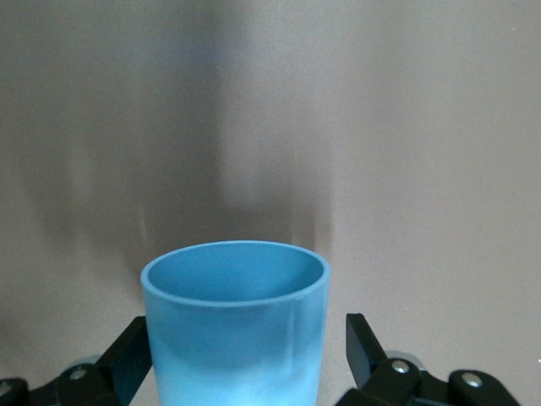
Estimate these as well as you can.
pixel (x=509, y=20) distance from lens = 20.0 centimeters.
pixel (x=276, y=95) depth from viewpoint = 18.0 centimeters.
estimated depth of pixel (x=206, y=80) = 17.4 centimeters.
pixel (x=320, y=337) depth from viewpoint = 14.9 centimeters.
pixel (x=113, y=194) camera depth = 16.9 centimeters.
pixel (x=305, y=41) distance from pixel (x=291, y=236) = 10.9 centimeters.
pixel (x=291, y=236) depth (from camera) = 18.6 centimeters.
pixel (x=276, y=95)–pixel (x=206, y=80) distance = 3.8 centimeters.
